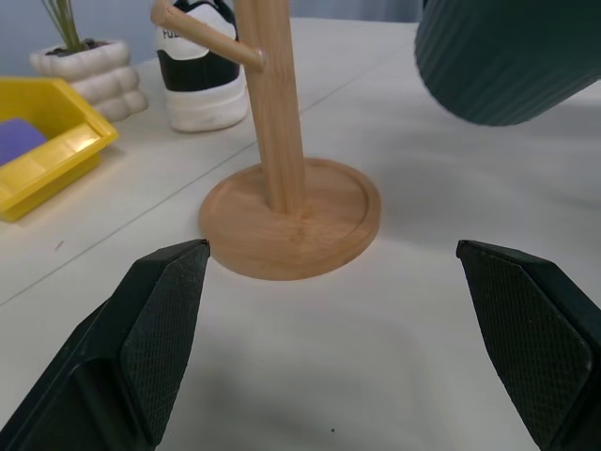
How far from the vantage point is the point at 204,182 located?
0.319 m

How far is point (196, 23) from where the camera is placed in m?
0.154

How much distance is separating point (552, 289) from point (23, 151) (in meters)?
0.401

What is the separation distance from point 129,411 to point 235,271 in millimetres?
172

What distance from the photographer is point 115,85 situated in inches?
17.01

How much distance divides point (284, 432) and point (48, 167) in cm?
28.3

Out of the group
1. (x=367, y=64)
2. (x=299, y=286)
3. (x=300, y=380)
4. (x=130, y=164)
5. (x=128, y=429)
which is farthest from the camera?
(x=367, y=64)

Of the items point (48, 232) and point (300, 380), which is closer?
point (300, 380)

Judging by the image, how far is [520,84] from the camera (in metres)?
0.156

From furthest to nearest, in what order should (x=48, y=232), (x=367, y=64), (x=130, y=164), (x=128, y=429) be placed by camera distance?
(x=367, y=64) → (x=130, y=164) → (x=48, y=232) → (x=128, y=429)

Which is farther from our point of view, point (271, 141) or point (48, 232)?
point (48, 232)

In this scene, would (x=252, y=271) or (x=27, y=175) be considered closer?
(x=252, y=271)

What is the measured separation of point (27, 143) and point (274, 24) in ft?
0.908

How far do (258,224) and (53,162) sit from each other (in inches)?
7.59

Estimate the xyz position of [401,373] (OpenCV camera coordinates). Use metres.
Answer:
(0.044, 0.065, 0.163)

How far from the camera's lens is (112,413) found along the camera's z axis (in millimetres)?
60

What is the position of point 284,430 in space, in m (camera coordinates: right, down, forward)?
(-0.007, 0.084, 0.152)

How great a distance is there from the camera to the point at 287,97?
21.0 cm

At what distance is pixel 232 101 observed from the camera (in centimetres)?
39.1

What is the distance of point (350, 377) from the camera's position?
167 millimetres

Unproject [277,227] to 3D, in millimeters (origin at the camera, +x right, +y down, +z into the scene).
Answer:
(-15, 0, 243)

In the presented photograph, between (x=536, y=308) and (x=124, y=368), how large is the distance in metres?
0.074

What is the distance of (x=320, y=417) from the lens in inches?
6.10
